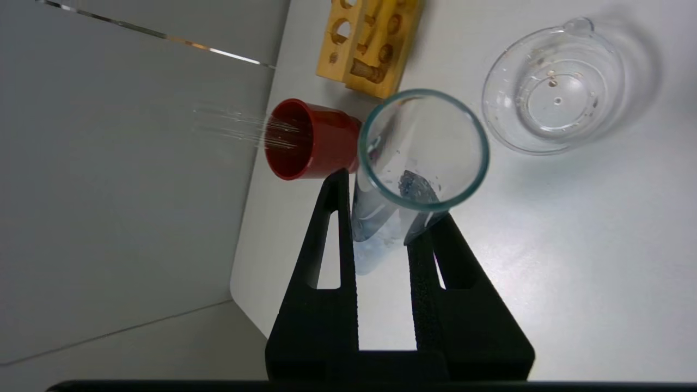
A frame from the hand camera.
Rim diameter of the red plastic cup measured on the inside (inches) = 3
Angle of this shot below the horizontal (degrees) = 49
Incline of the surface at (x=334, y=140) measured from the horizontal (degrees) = 84
